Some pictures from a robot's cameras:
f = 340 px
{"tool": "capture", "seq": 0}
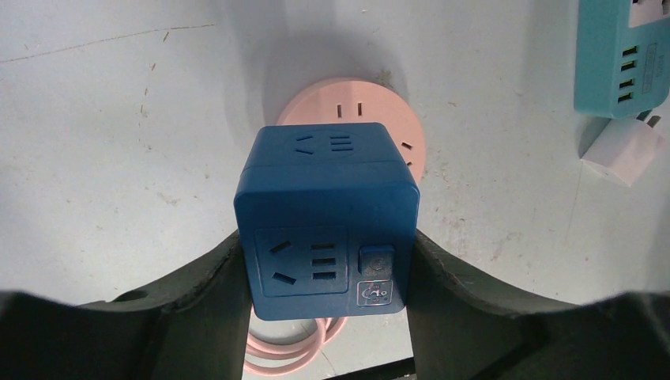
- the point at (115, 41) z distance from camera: 7.6 inches
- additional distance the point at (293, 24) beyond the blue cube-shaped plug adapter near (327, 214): 4.0 inches
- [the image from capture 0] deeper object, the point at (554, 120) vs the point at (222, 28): The point at (554, 120)
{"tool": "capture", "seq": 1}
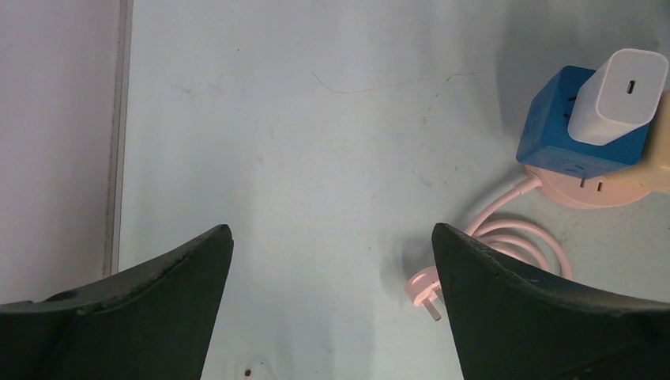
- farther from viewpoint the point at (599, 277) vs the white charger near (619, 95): The point at (599, 277)
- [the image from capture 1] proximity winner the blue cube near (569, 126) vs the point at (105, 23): The blue cube near (569, 126)
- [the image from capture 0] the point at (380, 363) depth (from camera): 13.0 inches
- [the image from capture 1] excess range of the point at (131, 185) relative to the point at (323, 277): 2.2 inches
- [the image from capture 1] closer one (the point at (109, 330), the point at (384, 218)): The point at (109, 330)
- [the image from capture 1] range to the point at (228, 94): 14.9 inches
